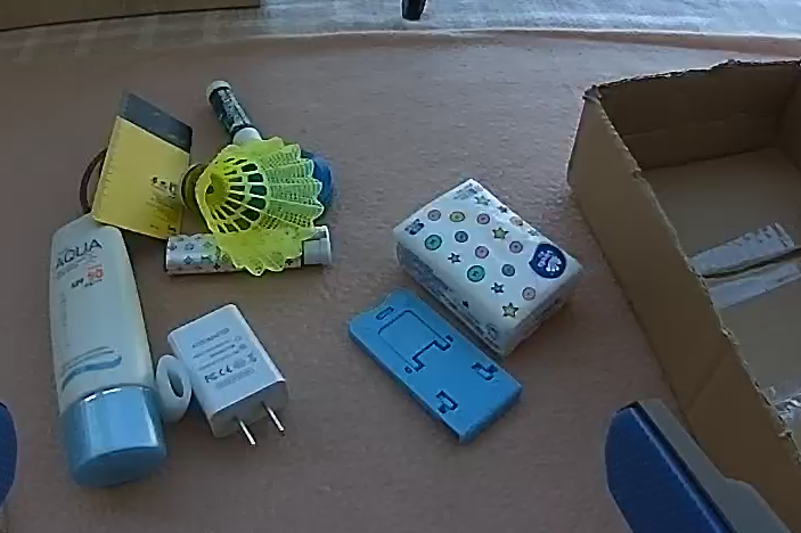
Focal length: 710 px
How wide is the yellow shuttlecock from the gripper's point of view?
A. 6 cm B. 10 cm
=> A
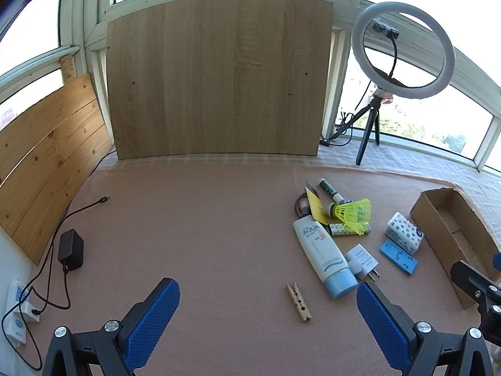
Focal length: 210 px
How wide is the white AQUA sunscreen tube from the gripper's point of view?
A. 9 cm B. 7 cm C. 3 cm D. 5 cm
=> D
